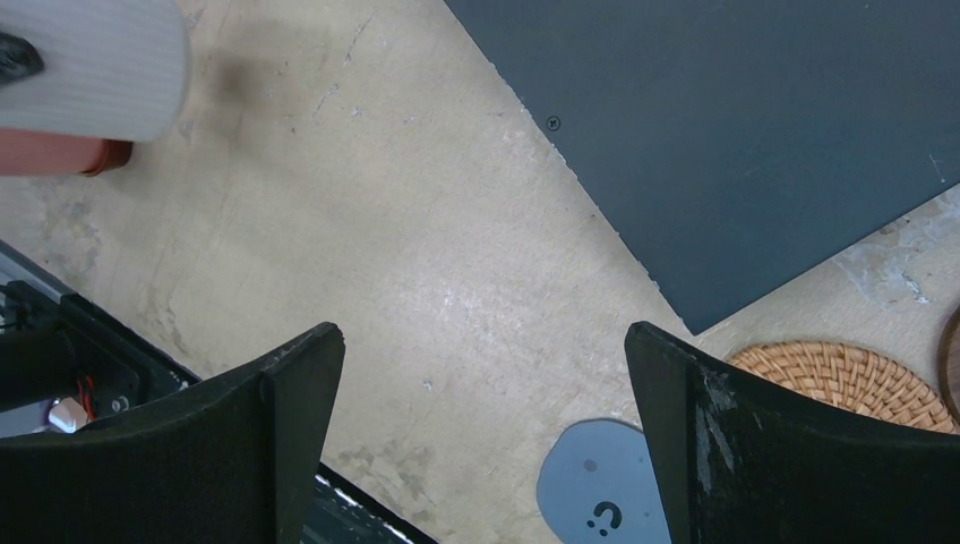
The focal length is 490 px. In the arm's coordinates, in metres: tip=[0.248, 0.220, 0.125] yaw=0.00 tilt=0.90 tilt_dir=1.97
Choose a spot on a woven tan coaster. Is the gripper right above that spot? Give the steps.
Woven tan coaster: pixel (839, 380)
Spot straight below the gripper: (582, 292)
Gap right in the image: about 0.111 m
Gap up in the image: about -0.031 m
Image right, in the arm's axes = (cos(yaw), sin(yaw)) = (cos(0.00), sin(0.00)) = (1.000, 0.000)
Image up, in the arm's axes = (-sin(yaw), cos(yaw)) = (0.000, 1.000)
Move = gap right * image right + gap up * image up = 0.111 * (1.000, 0.000) + (-0.031) * (0.000, 1.000) = (0.111, -0.031) m
New position = tip + move = (0.248, 0.220) + (0.111, -0.031) = (0.359, 0.189) m
Distance to move = sqrt(0.111^2 + (-0.031)^2) = 0.115 m
Lined up (within 0.02 m)? 0.115 >= 0.02, so no
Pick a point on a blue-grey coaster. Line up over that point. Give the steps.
Blue-grey coaster: pixel (590, 489)
Spot straight below the gripper: (582, 292)
Gap right in the image: about 0.006 m
Gap up in the image: about -0.105 m
Image right, in the arm's axes = (cos(yaw), sin(yaw)) = (cos(0.00), sin(0.00)) = (1.000, 0.000)
Image up, in the arm's axes = (-sin(yaw), cos(yaw)) = (0.000, 1.000)
Move = gap right * image right + gap up * image up = 0.006 * (1.000, 0.000) + (-0.105) * (0.000, 1.000) = (0.006, -0.105) m
New position = tip + move = (0.248, 0.220) + (0.006, -0.105) = (0.254, 0.115) m
Distance to move = sqrt(0.006^2 + (-0.105)^2) = 0.105 m
Lined up already (within 0.02 m)? 0.105 >= 0.02, so no
